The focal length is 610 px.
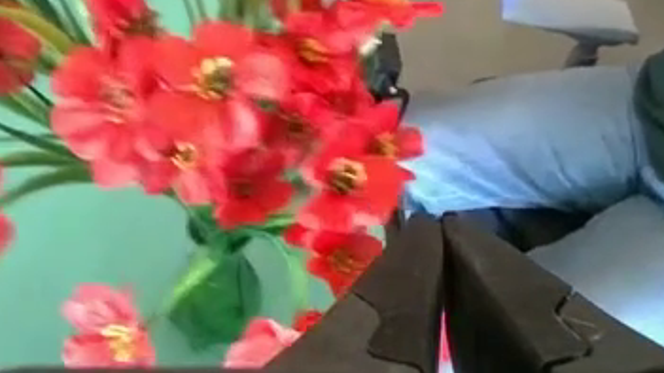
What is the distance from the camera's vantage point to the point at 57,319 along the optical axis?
425 mm

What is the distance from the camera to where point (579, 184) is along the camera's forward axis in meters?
0.868

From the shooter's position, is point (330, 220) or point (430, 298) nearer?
point (430, 298)

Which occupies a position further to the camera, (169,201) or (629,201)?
(629,201)

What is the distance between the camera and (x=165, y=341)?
1.415 ft

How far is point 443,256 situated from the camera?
0.088 metres

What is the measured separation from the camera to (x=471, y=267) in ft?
0.272

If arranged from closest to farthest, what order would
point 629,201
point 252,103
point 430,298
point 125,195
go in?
1. point 430,298
2. point 252,103
3. point 125,195
4. point 629,201

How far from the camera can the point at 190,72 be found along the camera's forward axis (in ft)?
0.534

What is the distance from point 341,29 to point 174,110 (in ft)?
0.244

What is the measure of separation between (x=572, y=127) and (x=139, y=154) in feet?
2.612

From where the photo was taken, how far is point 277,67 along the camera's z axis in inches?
6.39

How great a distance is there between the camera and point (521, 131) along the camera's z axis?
2.883ft

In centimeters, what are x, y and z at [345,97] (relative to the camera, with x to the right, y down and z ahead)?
(0.5, -3.1, 21.4)

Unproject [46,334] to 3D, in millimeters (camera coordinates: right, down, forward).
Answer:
(-182, 93, 419)

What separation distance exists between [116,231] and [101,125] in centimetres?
31.3

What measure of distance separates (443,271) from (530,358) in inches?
1.05

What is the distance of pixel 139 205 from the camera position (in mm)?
478

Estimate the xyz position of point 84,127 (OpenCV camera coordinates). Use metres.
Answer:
(-0.066, -0.016, 0.170)

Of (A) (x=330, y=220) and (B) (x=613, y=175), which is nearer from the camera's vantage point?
(A) (x=330, y=220)

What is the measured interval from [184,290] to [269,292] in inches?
2.67

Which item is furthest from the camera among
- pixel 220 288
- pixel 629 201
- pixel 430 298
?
pixel 629 201

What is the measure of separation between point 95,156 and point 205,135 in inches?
1.33
